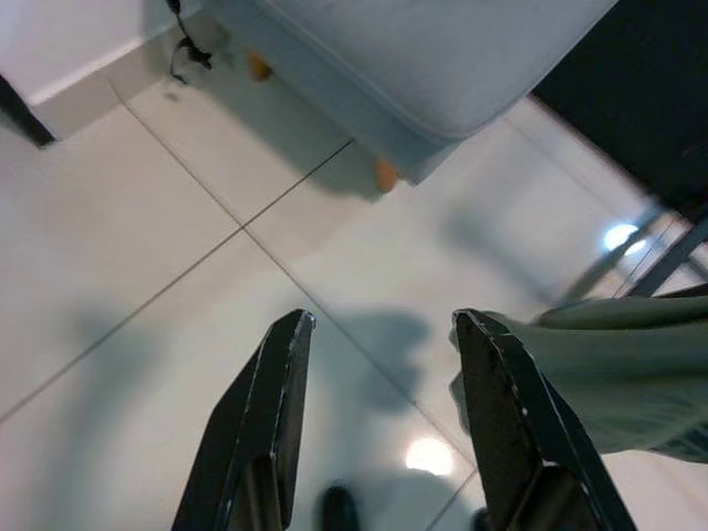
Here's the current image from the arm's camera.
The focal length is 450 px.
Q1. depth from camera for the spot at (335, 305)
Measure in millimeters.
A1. 808 millimeters

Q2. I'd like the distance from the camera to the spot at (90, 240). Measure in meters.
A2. 0.803 meters

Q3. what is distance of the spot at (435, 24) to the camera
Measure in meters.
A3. 0.591 meters

